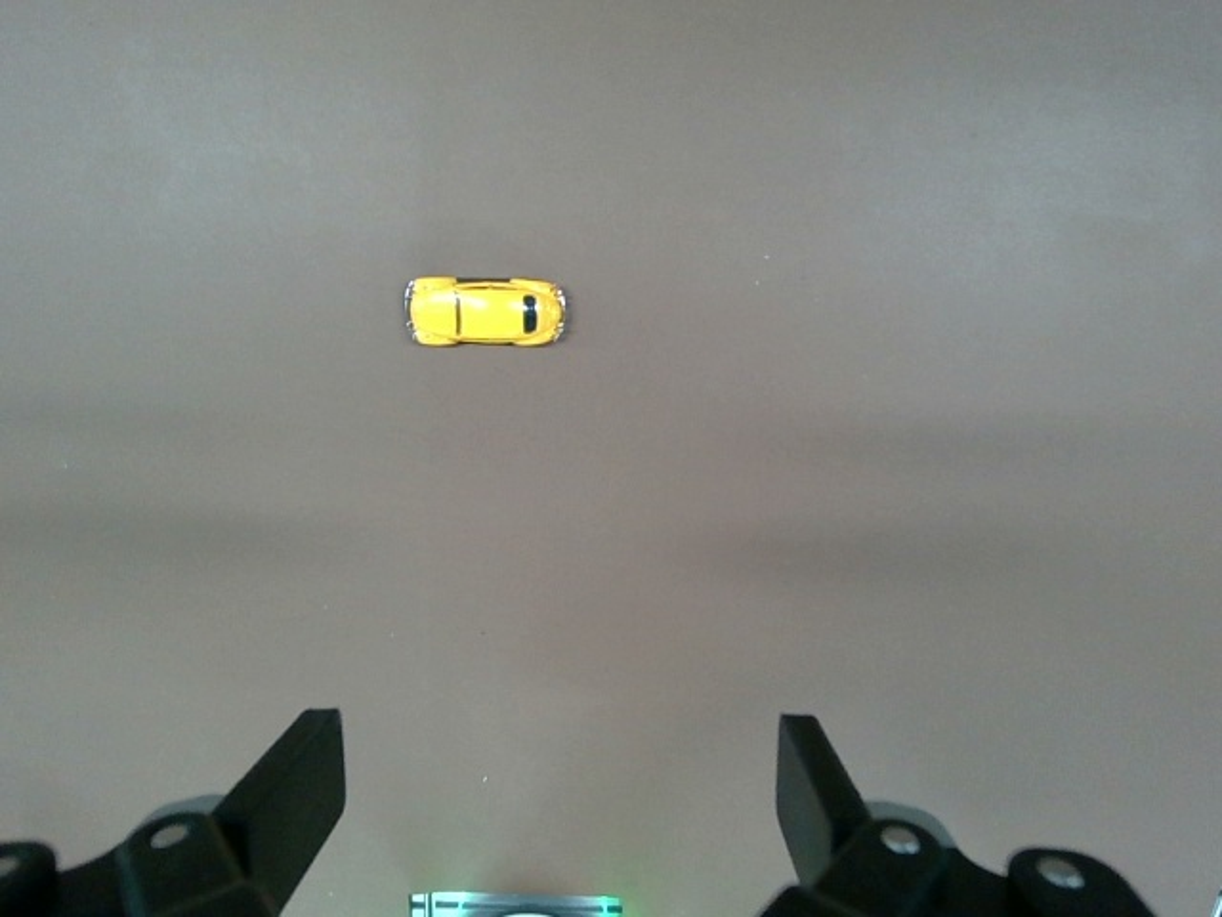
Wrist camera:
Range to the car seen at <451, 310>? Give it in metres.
0.505 metres
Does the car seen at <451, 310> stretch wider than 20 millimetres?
Yes
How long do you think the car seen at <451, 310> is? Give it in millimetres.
108 millimetres
